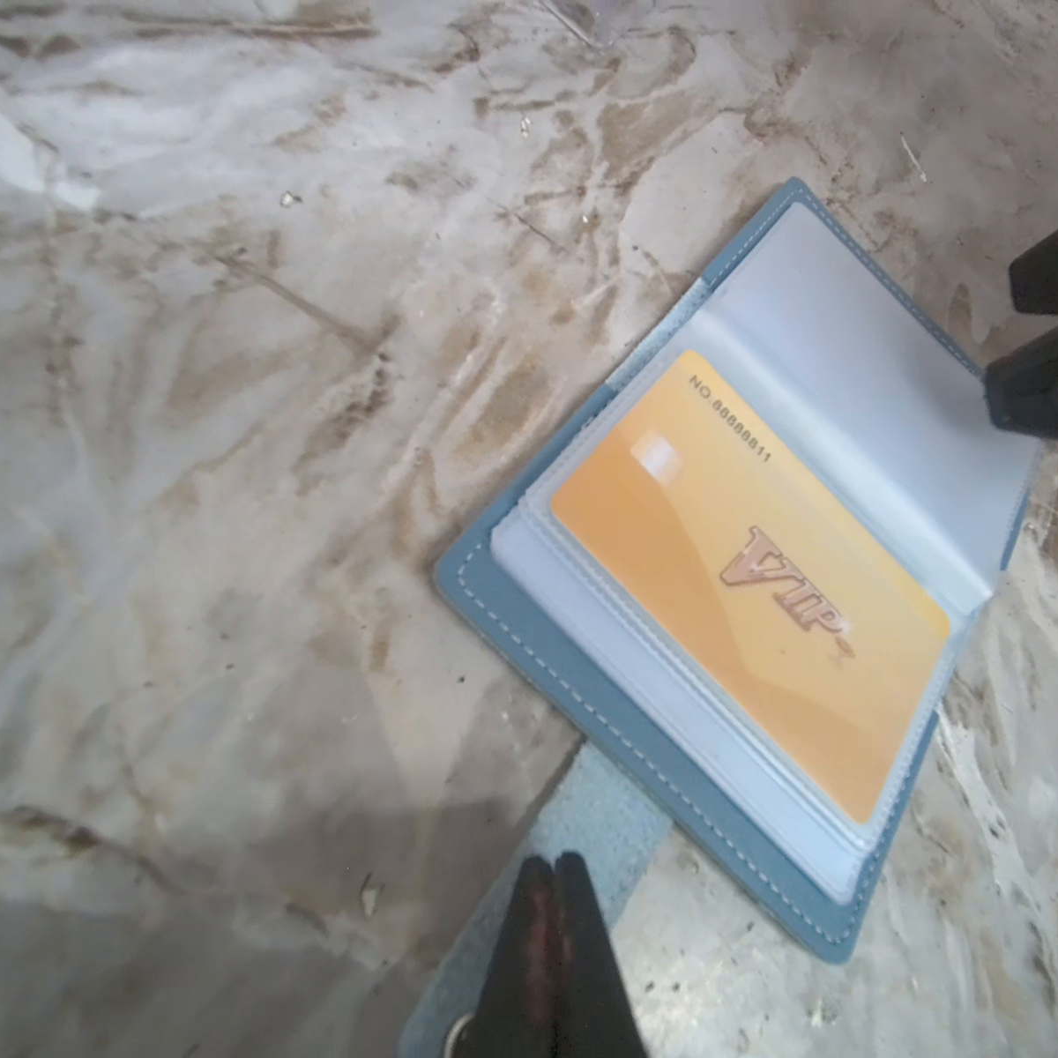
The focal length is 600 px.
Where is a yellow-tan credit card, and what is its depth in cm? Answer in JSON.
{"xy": [694, 504], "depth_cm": 12.4}
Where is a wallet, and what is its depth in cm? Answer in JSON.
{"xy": [729, 570], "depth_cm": 12.2}
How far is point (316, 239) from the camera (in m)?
0.12
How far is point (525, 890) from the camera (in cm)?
8.4
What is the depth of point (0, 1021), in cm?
7.8
